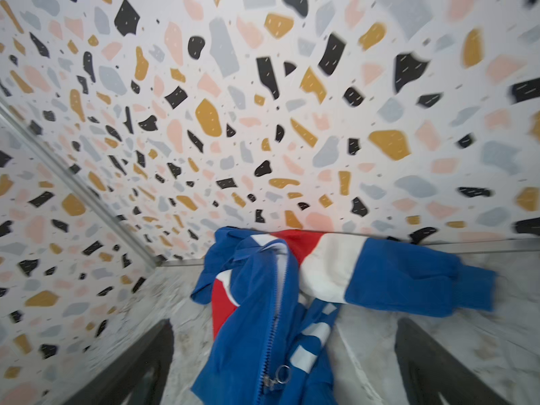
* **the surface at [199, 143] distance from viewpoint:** 48.0 centimeters.
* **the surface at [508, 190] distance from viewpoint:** 29.8 centimeters.
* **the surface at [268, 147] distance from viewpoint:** 42.1 centimeters.
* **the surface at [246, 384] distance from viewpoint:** 29.9 centimeters.
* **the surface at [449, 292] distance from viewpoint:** 27.5 centimeters.
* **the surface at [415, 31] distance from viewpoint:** 25.1 centimeters.
